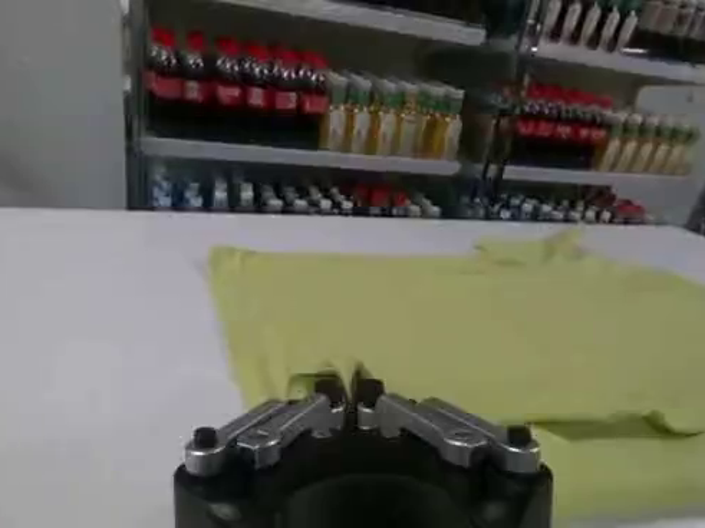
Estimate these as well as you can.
Range to the spot at column 658, row 428?
(a) 28.8 centimeters (b) 15.7 centimeters
Answer: a
I'd like to know the distance between the T-shirt seen at column 490, row 330 and the spot at column 461, row 274.
(a) 10.1 centimeters (b) 17.8 centimeters (c) 3.3 centimeters (d) 5.8 centimeters
Answer: a
Calculate the distance from the spot at column 514, row 406 to the spot at column 631, row 165.
(a) 97.2 centimeters (b) 172.3 centimeters
Answer: b
